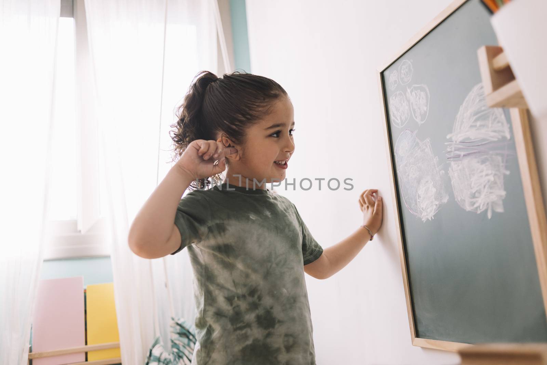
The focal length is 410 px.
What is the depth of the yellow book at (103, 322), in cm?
159.4
